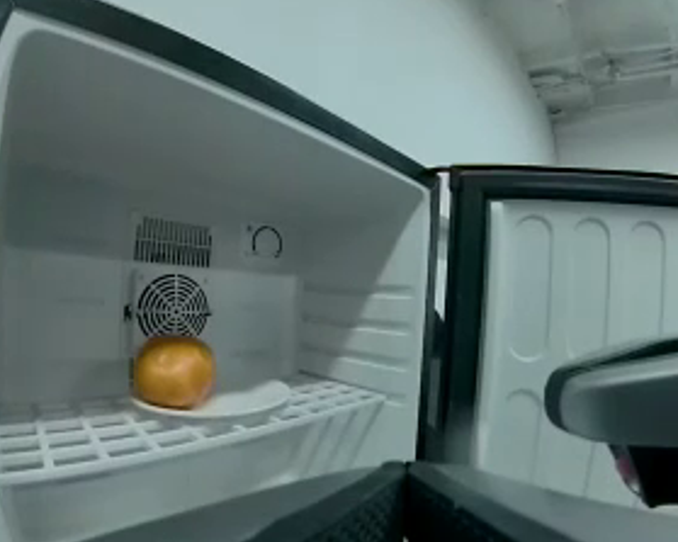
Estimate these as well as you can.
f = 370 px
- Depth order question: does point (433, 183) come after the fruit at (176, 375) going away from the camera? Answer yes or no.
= yes
